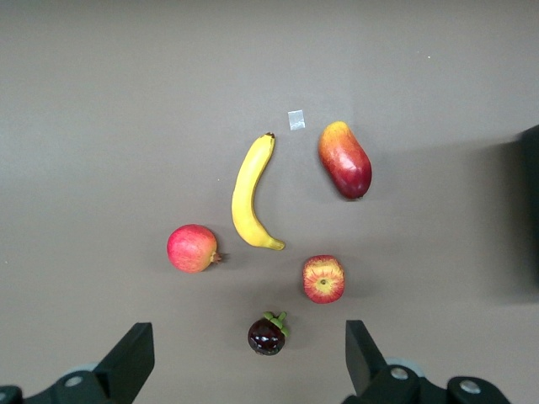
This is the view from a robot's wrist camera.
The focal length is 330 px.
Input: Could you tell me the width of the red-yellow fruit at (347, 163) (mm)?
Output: Something like 61 mm.
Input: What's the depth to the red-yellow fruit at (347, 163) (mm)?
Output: Estimated at 478 mm.
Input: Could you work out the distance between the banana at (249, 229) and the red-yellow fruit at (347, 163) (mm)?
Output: ~181 mm
